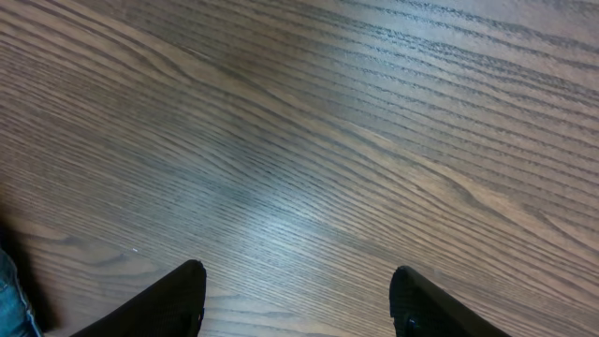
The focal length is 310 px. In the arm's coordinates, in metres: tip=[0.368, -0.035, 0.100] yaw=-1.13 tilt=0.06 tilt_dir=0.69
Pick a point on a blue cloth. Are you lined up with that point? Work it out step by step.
Blue cloth: at (17, 323)
Going straight down, the gripper lands at: (301, 156)
Offset right in the picture ~ -0.210 m
Offset up in the picture ~ -0.126 m
Picture right, in the arm's axes = (cos(yaw), sin(yaw)) = (cos(-1.13), sin(-1.13)) = (0.427, -0.904)
Picture up, in the arm's axes = (-sin(yaw), cos(yaw)) = (0.904, 0.427)
Move = offset right * picture right + offset up * picture up = -0.210 * (0.427, -0.904) + (-0.126) * (0.904, 0.427) = (-0.204, 0.136) m
New position = tip + move = (0.368, -0.035) + (-0.204, 0.136) = (0.164, 0.101) m
Length of the move = sqrt((-0.204)**2 + 0.136**2) = 0.245 m
Lined up (within 0.02 m)? 0.245 >= 0.02, so no
